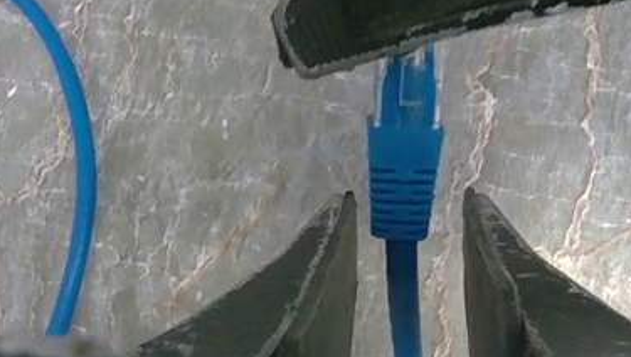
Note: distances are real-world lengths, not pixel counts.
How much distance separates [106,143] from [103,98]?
0.02 m

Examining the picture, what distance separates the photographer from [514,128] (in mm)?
255

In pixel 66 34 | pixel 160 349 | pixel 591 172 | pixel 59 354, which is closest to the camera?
pixel 59 354

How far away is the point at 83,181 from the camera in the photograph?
251mm

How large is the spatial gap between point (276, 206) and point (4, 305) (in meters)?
0.10

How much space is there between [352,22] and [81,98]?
0.17 metres

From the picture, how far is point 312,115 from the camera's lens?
0.26 metres

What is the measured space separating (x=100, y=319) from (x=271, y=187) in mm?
70

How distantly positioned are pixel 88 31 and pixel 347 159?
0.355 ft

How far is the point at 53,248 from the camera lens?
0.865 ft

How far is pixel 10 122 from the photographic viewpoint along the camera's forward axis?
0.28 m

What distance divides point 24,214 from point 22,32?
0.224 feet

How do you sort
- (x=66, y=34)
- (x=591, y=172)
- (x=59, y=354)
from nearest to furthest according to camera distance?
(x=59, y=354)
(x=591, y=172)
(x=66, y=34)

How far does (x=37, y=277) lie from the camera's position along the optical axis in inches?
10.33

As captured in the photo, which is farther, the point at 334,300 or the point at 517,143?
the point at 517,143

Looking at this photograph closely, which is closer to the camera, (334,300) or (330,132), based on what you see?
(334,300)

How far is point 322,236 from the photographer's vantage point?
0.12 m

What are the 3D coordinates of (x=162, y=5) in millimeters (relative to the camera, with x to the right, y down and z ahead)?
(-56, -65, 280)

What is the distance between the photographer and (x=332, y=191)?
0.26m

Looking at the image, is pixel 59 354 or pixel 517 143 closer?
pixel 59 354

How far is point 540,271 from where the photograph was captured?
0.326ft

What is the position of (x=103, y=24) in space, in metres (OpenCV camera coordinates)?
(-0.077, -0.058, 0.280)

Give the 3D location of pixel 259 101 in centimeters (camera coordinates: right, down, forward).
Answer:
(-1.9, -2.8, 26.7)
